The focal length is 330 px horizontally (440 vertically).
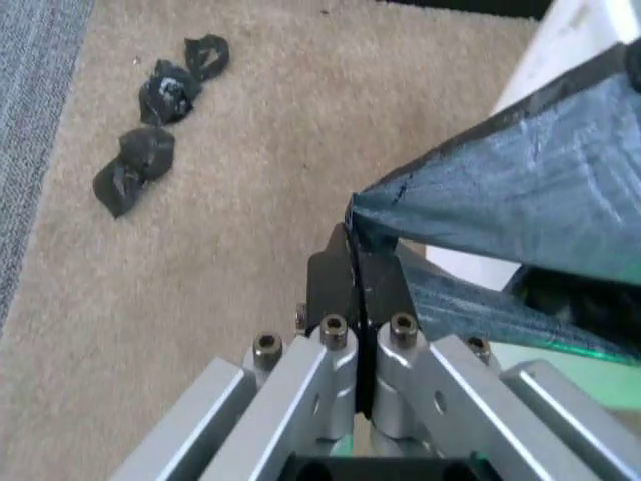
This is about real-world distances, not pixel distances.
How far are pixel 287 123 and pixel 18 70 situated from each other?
0.353 metres

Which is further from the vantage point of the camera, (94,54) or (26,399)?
(94,54)

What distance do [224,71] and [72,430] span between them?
35.4cm

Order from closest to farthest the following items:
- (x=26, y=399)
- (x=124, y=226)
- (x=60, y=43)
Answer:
1. (x=26, y=399)
2. (x=124, y=226)
3. (x=60, y=43)

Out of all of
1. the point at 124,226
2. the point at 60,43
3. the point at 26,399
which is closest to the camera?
the point at 26,399

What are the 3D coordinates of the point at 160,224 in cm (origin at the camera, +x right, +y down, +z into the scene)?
(-17.9, -1.6, 36.8)

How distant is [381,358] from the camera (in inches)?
3.53

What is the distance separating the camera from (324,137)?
1.409ft

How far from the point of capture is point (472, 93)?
483mm

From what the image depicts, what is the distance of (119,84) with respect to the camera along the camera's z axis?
1.389 feet

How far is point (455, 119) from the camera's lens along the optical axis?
0.464 m

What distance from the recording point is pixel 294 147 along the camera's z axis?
0.420 meters

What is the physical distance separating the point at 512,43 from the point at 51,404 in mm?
696

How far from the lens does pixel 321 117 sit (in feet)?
1.440

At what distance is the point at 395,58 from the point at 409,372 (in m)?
0.474

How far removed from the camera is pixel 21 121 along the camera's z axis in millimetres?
396

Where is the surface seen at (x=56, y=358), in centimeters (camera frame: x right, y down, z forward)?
(-25.5, 8.4, 31.4)

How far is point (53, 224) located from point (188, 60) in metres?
0.225

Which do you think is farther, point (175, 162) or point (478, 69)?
point (478, 69)

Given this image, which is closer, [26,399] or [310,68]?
[26,399]

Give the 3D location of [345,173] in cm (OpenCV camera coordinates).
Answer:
(3.3, -6.6, 41.6)

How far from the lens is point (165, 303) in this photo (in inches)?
13.46

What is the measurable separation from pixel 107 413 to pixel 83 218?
165mm
